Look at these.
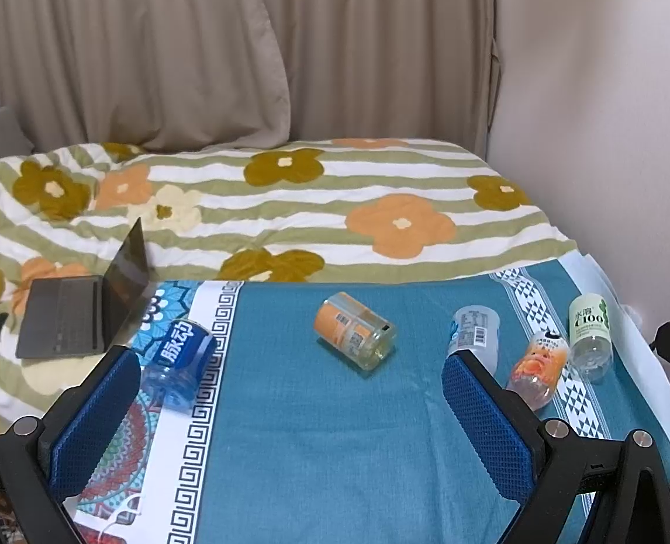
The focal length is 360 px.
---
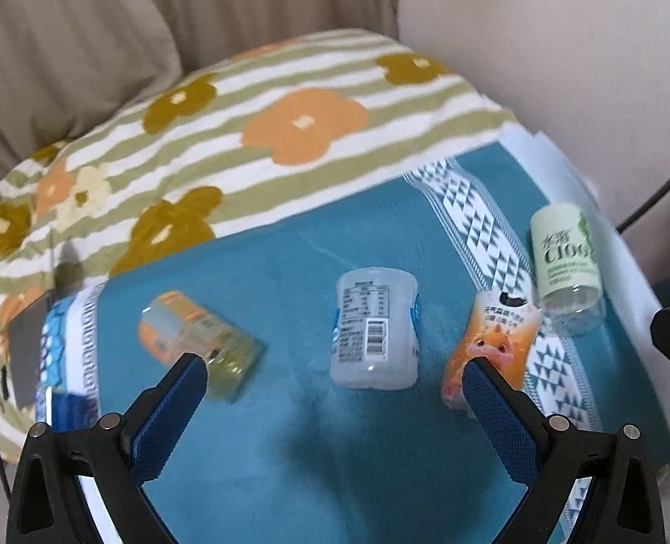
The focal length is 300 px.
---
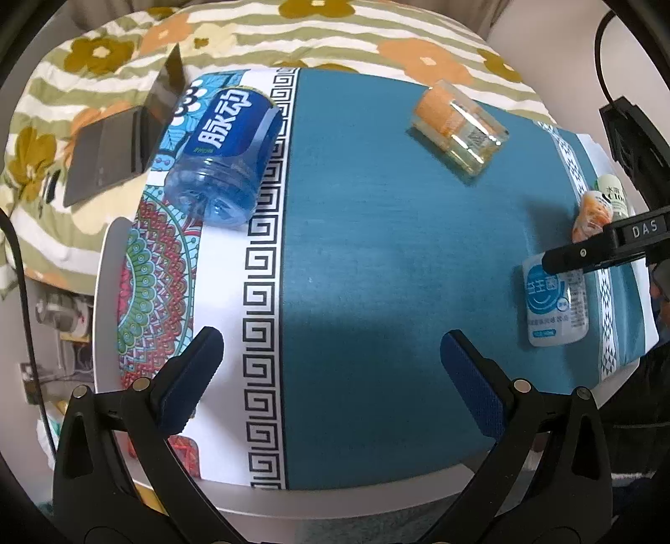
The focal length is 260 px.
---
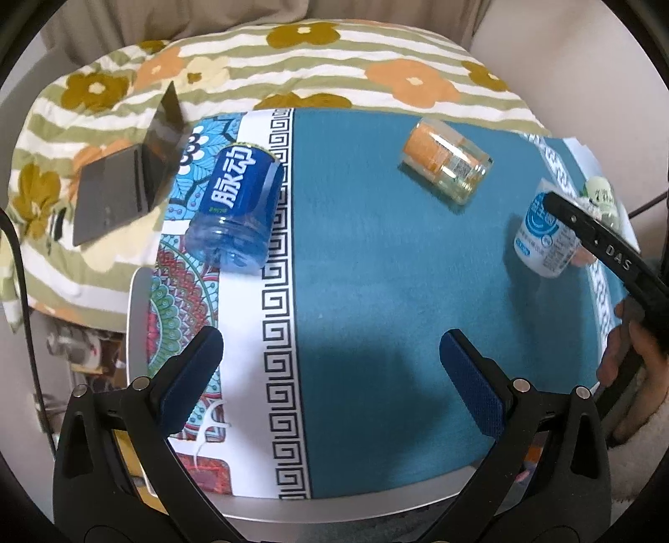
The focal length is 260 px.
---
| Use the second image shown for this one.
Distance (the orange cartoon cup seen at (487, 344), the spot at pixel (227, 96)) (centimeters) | 85.2 |
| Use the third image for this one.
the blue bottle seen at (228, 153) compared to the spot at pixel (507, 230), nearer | blue bottle seen at (228, 153) |
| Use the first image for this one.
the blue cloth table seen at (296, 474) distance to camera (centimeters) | 30.5 |
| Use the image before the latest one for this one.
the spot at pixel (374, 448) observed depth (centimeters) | 14.4 |
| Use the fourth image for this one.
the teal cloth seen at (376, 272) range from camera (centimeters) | 21.1 |
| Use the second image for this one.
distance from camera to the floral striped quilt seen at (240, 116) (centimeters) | 66.8 |
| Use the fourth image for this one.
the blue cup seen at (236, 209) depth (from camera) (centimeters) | 15.6 |
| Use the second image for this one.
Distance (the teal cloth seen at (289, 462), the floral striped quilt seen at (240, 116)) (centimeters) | 74.0 |
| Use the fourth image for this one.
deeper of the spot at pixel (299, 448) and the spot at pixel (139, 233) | spot at pixel (139, 233) |
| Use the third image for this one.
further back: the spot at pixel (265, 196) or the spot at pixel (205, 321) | spot at pixel (265, 196) |
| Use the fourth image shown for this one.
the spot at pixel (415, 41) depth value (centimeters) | 71.5 |
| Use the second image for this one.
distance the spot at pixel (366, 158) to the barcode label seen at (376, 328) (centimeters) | 46.3 |
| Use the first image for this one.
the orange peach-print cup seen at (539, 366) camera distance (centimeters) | 32.8 |
